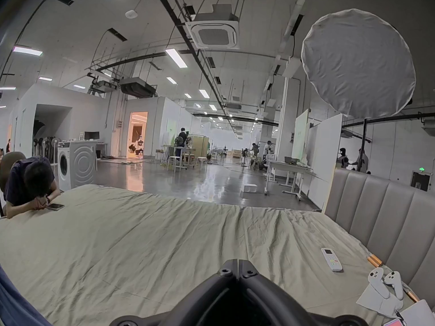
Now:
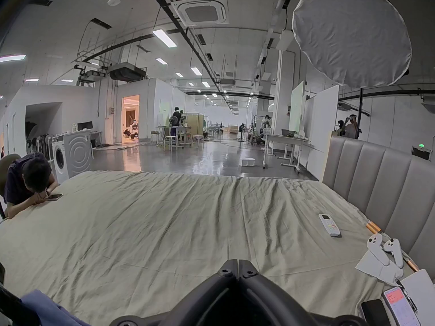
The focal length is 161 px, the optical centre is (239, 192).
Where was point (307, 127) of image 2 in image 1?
[310, 155]
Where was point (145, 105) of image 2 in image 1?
[153, 122]
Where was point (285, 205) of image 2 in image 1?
[288, 239]
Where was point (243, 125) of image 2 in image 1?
[247, 150]
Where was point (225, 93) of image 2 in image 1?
[230, 117]
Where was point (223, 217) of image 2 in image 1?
[227, 250]
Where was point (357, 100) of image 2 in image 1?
[359, 127]
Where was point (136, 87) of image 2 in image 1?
[145, 104]
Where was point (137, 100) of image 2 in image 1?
[145, 116]
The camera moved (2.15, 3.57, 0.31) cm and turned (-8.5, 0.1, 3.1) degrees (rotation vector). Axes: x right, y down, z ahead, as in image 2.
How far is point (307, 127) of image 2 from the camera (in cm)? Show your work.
Same point in image 1: (310, 155)
Lens distortion: too large to triangulate
Depth by eye ≈ 343.2 cm
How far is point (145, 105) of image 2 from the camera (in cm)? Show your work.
Same point in image 1: (153, 122)
Lens distortion: too large to triangulate
Depth by eye ≈ 562.1 cm
